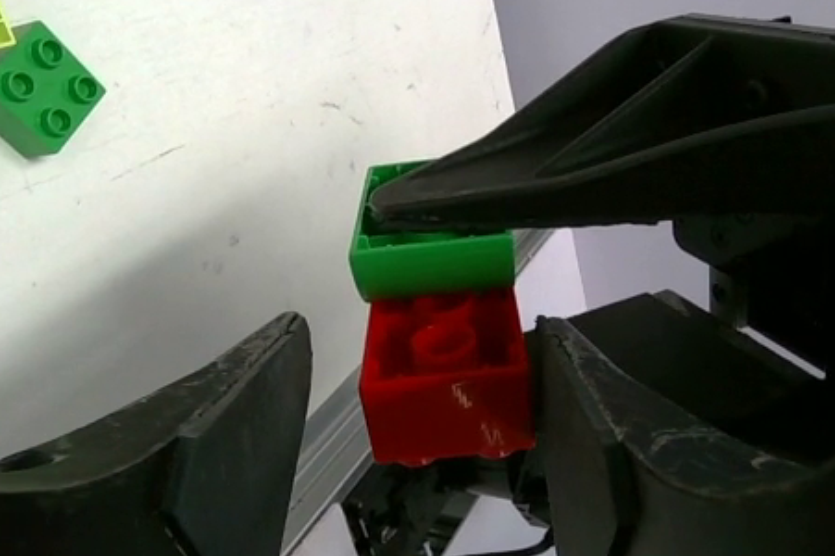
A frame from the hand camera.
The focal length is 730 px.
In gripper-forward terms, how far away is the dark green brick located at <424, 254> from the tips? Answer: approx. 0.8 cm
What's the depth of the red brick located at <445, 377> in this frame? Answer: approx. 13.4 cm
